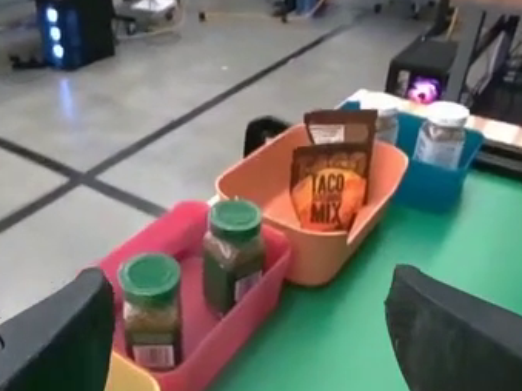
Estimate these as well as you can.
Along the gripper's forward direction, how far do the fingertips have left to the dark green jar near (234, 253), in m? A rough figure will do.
Around 0.28 metres
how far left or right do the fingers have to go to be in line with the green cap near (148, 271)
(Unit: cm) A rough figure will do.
5 centimetres to the left
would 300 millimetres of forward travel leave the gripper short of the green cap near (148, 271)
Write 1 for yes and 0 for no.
0
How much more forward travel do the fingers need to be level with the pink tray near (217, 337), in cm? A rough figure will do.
Around 22 centimetres
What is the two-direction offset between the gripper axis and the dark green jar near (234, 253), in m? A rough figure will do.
0.01 metres to the right and 0.12 metres down
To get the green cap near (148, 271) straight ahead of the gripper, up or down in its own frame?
Down
